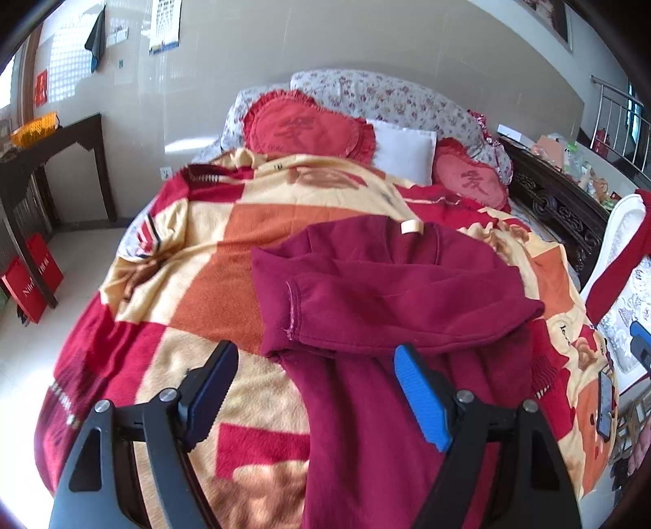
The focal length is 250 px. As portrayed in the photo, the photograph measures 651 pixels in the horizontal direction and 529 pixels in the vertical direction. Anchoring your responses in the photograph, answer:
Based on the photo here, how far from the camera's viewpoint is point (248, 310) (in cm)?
26.4

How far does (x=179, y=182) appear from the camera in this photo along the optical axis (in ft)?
1.24

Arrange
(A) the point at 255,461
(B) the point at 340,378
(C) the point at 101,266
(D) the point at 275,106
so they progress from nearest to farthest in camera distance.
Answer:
1. (A) the point at 255,461
2. (B) the point at 340,378
3. (D) the point at 275,106
4. (C) the point at 101,266

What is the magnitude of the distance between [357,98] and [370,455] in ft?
3.33

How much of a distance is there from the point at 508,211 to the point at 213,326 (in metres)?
1.12

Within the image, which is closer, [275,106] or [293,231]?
[293,231]

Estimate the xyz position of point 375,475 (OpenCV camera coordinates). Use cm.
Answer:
(5.1, 16.4, 15.6)

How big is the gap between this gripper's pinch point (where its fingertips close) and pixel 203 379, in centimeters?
6.4

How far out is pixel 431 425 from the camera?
0.07 metres

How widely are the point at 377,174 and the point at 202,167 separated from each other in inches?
16.29

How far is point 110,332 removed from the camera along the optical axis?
0.20 m

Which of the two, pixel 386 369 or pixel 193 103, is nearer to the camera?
pixel 386 369

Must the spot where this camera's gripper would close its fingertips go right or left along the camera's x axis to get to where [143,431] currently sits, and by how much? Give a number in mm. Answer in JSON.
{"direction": "left", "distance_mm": 57}

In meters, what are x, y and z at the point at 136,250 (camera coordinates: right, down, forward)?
(-0.255, -0.040, 0.290)

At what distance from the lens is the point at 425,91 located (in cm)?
74.6

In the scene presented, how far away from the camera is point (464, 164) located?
0.81 meters

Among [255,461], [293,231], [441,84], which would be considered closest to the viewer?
[255,461]

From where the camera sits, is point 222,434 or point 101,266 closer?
point 222,434

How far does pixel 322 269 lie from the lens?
28.7 cm

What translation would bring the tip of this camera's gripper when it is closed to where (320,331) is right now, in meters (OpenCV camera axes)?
(0.005, 0.011, 0.079)

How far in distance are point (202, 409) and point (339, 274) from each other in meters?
0.24

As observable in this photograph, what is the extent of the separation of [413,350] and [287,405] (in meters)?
0.15

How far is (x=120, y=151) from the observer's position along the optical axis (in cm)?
101.6

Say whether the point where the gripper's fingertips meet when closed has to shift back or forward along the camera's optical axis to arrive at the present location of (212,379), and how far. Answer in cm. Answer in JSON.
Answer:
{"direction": "back", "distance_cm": 4.6}

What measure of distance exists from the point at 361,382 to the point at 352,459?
0.08 m

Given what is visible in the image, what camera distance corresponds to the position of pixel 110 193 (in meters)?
1.17

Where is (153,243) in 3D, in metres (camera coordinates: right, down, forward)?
(-0.214, -0.046, 0.280)
